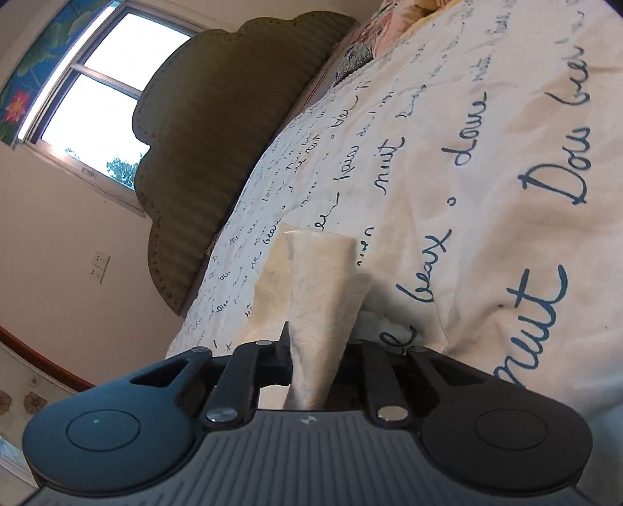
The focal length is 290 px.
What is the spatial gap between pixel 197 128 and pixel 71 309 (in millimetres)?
1273

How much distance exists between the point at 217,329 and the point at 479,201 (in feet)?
1.225

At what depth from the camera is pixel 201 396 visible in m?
0.070

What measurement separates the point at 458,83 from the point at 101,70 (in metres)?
1.932

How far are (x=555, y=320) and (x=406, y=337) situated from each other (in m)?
0.067

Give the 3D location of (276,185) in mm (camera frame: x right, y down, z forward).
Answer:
(-63, -133, 484)

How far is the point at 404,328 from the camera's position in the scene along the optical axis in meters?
0.127

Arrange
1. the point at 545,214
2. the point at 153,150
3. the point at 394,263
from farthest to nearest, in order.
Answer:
the point at 153,150 > the point at 394,263 > the point at 545,214

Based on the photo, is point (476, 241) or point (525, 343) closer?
point (525, 343)

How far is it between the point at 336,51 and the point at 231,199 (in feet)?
3.694

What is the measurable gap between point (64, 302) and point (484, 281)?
191.2 cm

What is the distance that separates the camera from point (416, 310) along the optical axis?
12.7 cm

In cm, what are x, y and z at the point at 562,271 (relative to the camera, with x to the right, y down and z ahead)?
(8.4, 0.3, 7.1)

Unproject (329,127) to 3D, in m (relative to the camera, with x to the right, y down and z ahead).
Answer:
(0.024, -0.191, 0.378)

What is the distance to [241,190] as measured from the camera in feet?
4.792

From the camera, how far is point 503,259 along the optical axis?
0.096 metres

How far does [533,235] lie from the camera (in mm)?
87

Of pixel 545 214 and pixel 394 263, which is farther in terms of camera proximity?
pixel 394 263

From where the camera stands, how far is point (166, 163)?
1.289 meters

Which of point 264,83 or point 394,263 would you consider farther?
point 264,83

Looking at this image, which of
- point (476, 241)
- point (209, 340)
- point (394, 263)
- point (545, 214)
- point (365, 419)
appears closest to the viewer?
point (365, 419)

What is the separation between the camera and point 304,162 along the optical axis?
1.314 ft

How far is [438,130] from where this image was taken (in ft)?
0.543
